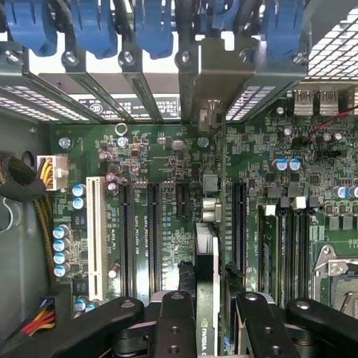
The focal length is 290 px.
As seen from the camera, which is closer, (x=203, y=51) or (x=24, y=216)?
(x=203, y=51)

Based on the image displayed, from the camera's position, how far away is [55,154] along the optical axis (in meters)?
0.216

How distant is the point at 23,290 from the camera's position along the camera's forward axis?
0.627 feet

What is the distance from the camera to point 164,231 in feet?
0.706

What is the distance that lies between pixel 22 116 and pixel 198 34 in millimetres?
131

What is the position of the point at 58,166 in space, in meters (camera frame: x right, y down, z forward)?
(-0.080, -0.008, 0.200)

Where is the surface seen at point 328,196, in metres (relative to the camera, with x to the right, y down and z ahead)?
(0.112, 0.013, 0.212)

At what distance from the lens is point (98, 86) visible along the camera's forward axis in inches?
5.02

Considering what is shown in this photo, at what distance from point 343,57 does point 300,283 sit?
6.14 inches

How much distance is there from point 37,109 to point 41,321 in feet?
0.422

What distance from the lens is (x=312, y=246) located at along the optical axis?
21.3cm

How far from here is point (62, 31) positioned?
0.336ft

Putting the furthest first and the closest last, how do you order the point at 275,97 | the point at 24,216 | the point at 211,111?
the point at 24,216, the point at 211,111, the point at 275,97

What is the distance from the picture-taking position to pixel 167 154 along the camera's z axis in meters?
0.215

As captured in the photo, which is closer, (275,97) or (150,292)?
(275,97)

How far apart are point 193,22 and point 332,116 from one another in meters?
0.140

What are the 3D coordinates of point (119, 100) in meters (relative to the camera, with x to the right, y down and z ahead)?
(-0.030, -0.040, 0.153)

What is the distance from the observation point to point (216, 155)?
214mm

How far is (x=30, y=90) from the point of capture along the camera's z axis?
12.9cm

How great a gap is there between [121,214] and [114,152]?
0.045m

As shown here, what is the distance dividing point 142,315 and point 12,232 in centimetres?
12.2

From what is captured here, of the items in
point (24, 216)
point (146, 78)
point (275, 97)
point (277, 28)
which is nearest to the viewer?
point (277, 28)

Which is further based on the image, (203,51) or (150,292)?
(150,292)
